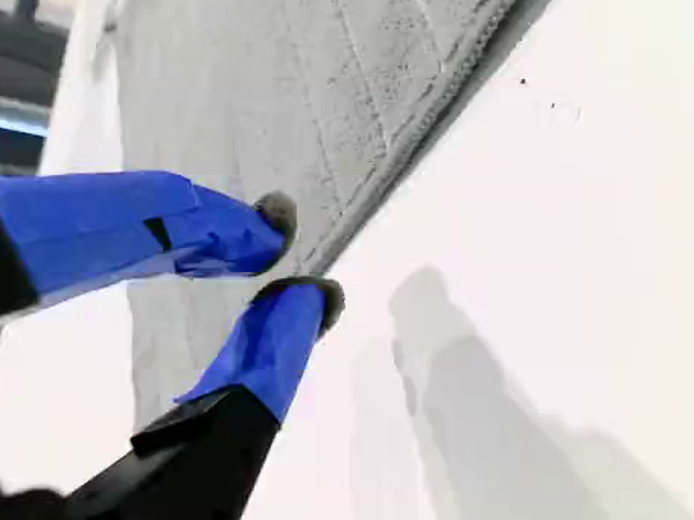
**Question:** How far off is the point at x=419, y=3 from whoever took this picture? (in cm) A rough figure will do.
**Answer:** 17

**Question:** How far off is the point at x=638, y=15 from whoever took this picture? (in cm) A rough figure will do.
**Answer:** 12

**Question:** How far off is the point at x=457, y=236 from whoever took this picture? (in cm) A rough figure will do.
**Answer:** 15

